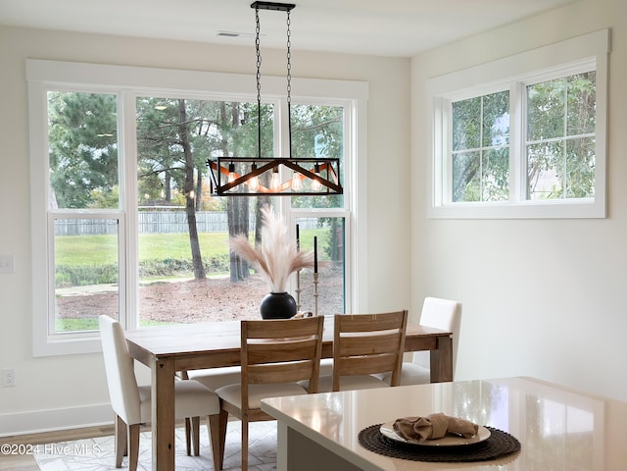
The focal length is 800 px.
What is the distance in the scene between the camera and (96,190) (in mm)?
5348

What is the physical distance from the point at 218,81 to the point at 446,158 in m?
1.74

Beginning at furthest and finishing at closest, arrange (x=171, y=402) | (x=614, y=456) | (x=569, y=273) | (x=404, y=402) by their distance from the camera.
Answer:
1. (x=569, y=273)
2. (x=171, y=402)
3. (x=404, y=402)
4. (x=614, y=456)

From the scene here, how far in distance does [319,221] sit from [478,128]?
1.36 m

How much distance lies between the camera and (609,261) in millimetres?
4320

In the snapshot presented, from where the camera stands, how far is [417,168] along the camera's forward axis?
20.0 feet

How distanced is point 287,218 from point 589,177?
87.4 inches

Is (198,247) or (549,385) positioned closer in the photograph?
(549,385)

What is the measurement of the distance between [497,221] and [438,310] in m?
0.81

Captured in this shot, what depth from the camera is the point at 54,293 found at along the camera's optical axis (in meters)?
5.21

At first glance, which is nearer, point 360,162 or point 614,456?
point 614,456

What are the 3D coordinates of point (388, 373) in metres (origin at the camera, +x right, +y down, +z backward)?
(0.44, 0.80, -4.66)

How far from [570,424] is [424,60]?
4.35 meters

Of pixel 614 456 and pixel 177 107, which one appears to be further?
pixel 177 107

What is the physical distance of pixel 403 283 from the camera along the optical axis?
20.4 feet

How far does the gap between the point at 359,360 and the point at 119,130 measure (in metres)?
2.41

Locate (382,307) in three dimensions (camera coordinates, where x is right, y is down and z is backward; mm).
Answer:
(533, 555, -6148)

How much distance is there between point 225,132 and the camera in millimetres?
5711

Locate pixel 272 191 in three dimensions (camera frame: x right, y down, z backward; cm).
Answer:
(-22, -23, -422)

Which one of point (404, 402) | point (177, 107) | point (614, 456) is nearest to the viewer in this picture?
point (614, 456)

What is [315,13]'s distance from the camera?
4.70 meters

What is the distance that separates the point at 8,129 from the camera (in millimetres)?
5023

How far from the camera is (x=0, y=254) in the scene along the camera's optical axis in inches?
197
